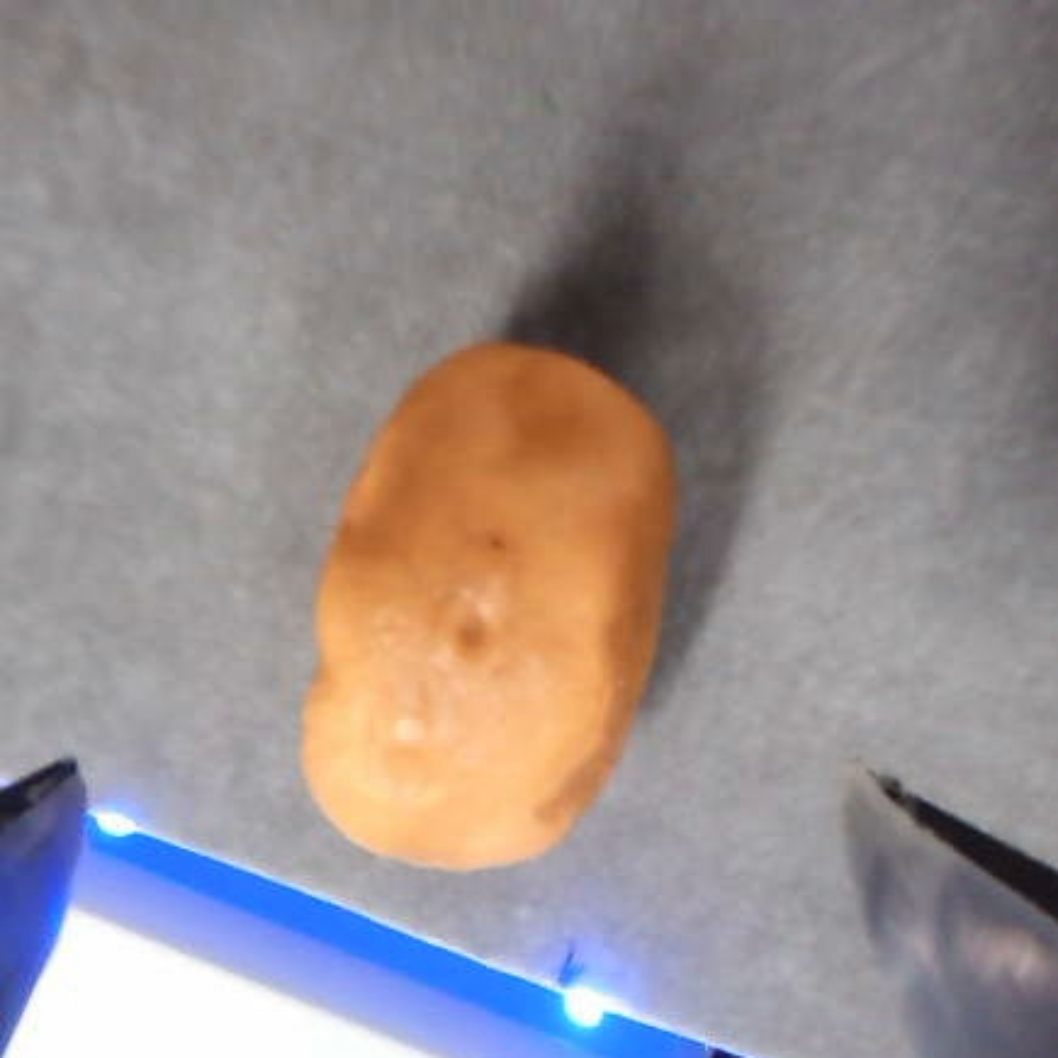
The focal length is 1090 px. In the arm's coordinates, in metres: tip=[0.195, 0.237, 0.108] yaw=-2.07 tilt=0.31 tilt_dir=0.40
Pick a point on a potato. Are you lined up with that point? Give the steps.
Potato: at (492, 611)
Spot straight below the gripper: (559, 732)
Error right in the image ≈ -0.010 m
Error up in the image ≈ 0.018 m
Image right, in the arm's axes = (cos(yaw), sin(yaw)) = (cos(-2.07), sin(-2.07)) = (-0.479, -0.878)
Image up, in the arm's axes = (-sin(yaw), cos(yaw)) = (0.878, -0.479)
Move = error right × image right + error up × image up = -0.010 × (-0.479, -0.878) + 0.018 × (0.878, -0.479) = (0.021, 0.000) m
Target = tip + move = (0.195, 0.237) + (0.021, 0.000) = (0.216, 0.237) m
Distance to move = √(0.021² + 0.000²) = 0.021 m
Lined up (within 0.02 m)? 0.021 ≥ 0.02, so no
